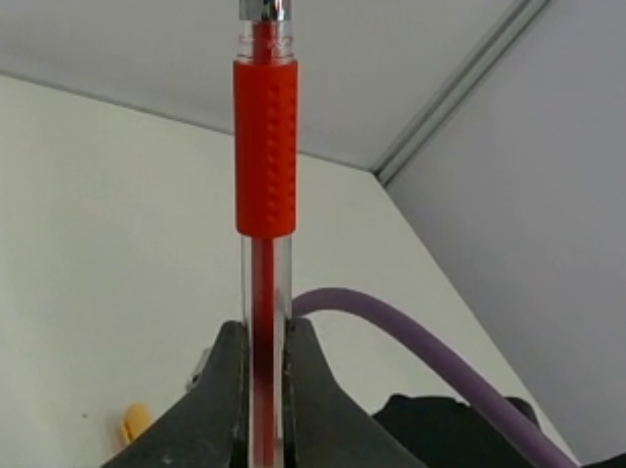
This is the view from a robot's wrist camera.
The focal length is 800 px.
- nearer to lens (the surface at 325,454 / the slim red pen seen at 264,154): the surface at 325,454
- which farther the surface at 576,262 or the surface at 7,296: the surface at 576,262
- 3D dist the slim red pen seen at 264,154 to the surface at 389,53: 88.6 centimetres
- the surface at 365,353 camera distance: 73.4 centimetres
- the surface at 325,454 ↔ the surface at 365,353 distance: 65.5 centimetres
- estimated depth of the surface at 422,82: 103.9 centimetres
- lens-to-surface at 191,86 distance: 85.4 centimetres
